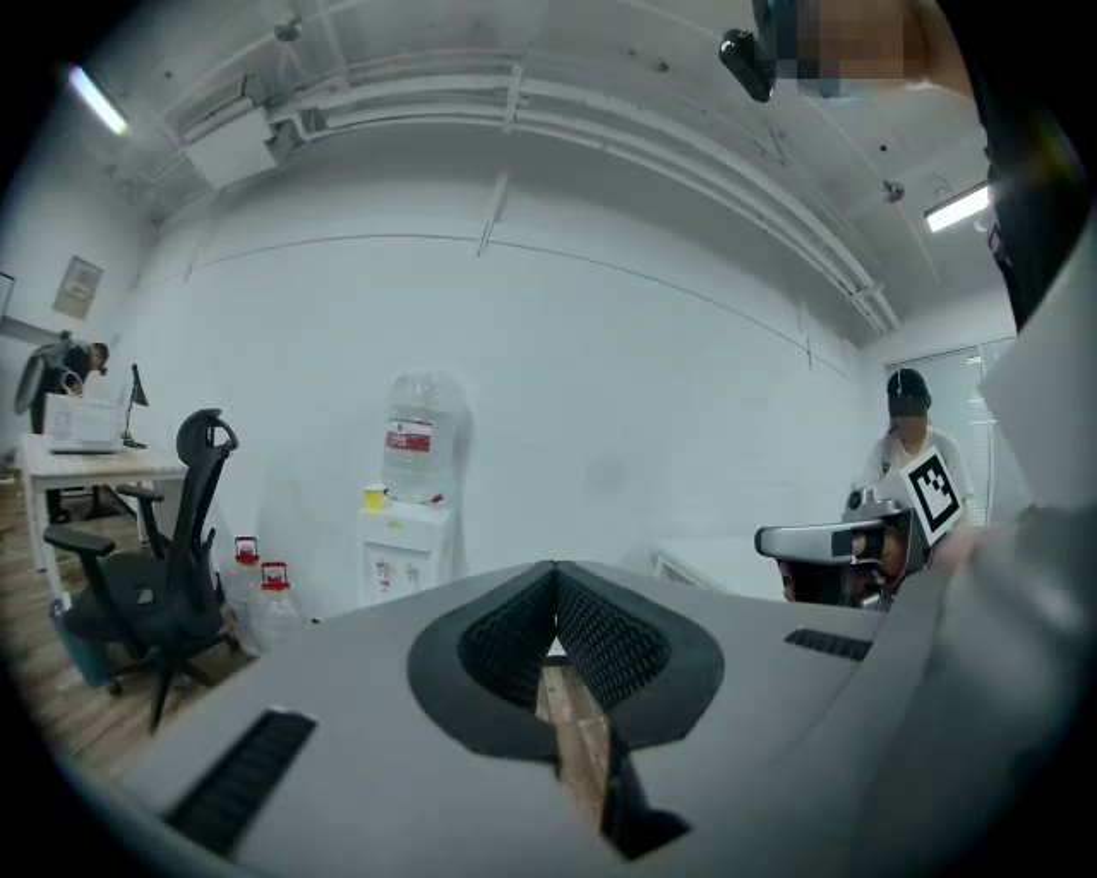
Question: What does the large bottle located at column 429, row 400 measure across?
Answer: roughly 9.5in

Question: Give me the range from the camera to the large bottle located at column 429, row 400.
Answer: roughly 33.4in

